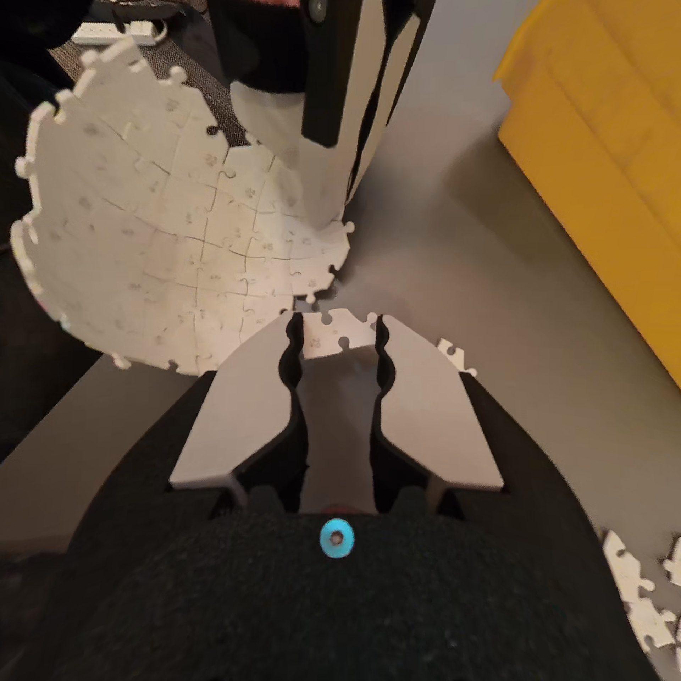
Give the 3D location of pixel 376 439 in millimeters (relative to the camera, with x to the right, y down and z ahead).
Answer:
(9, 25, 72)

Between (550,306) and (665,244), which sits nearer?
(665,244)

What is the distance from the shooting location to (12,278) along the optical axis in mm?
196

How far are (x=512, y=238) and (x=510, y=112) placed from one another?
0.071 m

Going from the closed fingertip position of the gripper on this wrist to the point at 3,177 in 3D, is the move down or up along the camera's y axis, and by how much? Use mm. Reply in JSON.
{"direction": "up", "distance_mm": 94}

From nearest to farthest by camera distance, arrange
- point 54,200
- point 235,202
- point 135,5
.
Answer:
point 54,200 < point 235,202 < point 135,5

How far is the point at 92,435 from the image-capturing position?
0.181 metres

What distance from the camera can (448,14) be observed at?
194mm

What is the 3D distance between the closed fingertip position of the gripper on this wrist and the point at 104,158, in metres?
0.116

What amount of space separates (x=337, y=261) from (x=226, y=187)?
0.072m

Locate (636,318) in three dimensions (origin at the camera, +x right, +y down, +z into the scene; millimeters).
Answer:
(177, -13, 171)

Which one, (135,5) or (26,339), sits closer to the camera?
(26,339)

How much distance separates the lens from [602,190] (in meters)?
0.147

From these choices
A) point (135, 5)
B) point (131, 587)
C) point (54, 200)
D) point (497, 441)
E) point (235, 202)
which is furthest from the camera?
point (135, 5)

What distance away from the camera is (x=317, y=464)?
0.178 metres

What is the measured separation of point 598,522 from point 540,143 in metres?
0.227

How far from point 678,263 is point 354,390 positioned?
0.171m

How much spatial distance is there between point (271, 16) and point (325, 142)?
36 millimetres

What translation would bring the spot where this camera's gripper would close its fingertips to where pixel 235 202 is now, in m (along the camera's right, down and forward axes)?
(-0.058, -0.067, 0.018)

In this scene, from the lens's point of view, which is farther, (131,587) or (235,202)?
(235,202)

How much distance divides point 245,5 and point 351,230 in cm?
9.1

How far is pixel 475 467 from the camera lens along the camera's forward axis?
0.065 metres

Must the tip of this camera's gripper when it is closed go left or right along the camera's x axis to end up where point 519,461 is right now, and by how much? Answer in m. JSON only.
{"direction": "right", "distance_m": 0.042}

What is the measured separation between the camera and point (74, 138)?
10.4 cm

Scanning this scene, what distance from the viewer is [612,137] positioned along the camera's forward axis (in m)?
0.130

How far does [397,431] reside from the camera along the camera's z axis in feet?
0.239

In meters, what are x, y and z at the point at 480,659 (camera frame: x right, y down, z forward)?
(0.018, 0.042, 0.038)
